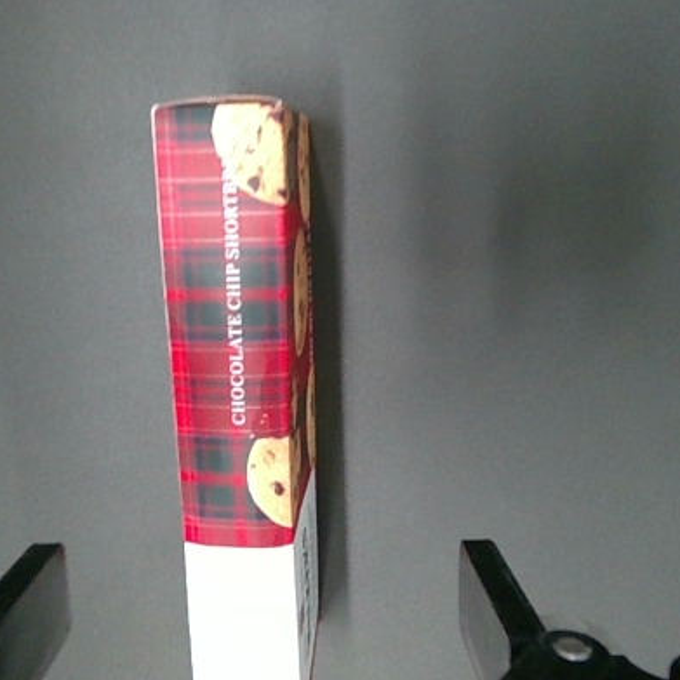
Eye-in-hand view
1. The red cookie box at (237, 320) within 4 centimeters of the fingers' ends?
No
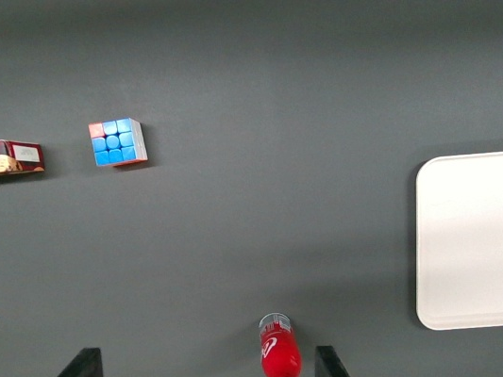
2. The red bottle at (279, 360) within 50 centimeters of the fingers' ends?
Yes
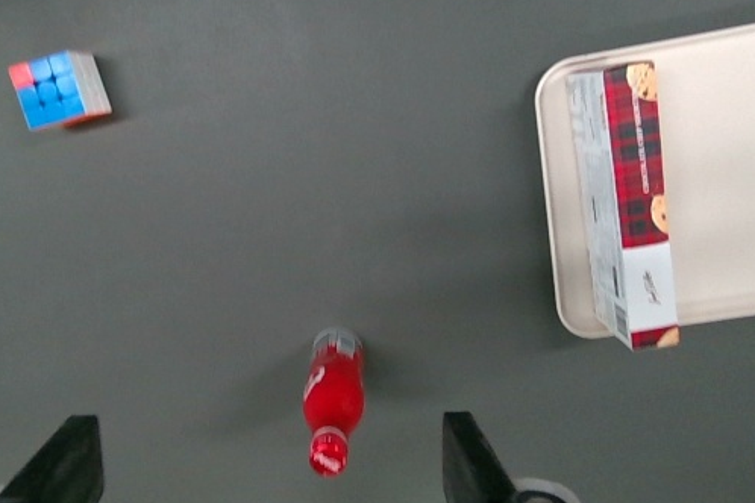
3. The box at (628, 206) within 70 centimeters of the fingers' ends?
Yes
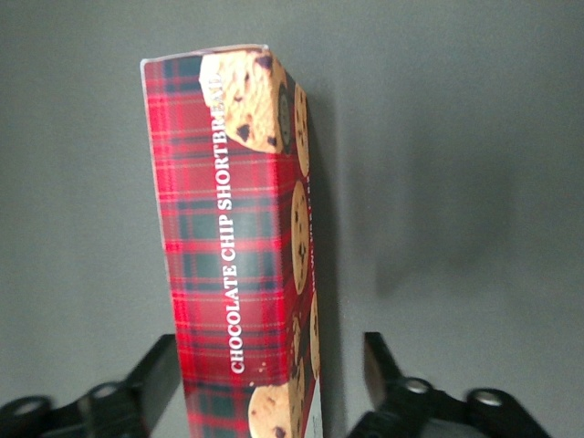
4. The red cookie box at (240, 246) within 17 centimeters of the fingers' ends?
Yes
